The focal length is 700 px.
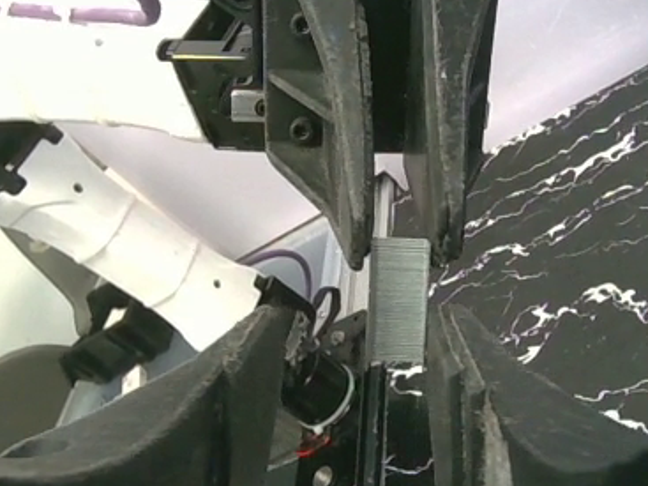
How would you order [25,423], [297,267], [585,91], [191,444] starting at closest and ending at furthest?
[191,444], [585,91], [297,267], [25,423]

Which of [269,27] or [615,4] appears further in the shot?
[615,4]

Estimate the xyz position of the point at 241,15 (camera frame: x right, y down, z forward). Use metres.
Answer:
(-0.034, -0.095, 0.294)

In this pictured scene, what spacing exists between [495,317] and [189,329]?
0.249 meters

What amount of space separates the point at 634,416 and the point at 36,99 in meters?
0.405

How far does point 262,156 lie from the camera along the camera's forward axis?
33.40 inches

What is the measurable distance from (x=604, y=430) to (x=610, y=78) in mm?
688

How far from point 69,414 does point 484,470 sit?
0.995m

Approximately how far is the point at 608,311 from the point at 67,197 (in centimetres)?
39.2

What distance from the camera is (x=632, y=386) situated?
0.450 metres

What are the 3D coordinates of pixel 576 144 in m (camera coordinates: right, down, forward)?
(0.243, -0.095, 0.645)

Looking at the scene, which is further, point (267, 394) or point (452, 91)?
point (452, 91)

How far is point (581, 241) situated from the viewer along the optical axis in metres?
0.563

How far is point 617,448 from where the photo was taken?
0.125ft

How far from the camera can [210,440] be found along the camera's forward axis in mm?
86

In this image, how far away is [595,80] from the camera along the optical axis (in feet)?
2.270

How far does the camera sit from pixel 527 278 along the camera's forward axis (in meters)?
0.580

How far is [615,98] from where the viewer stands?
0.650 metres

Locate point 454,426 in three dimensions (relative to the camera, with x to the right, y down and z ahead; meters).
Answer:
(0.019, 0.027, 0.100)

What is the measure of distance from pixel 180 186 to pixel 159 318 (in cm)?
17.7

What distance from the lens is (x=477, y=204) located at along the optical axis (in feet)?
2.266

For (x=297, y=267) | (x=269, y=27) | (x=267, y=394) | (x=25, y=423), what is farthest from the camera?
(x=25, y=423)

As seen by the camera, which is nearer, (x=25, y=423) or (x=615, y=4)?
(x=615, y=4)
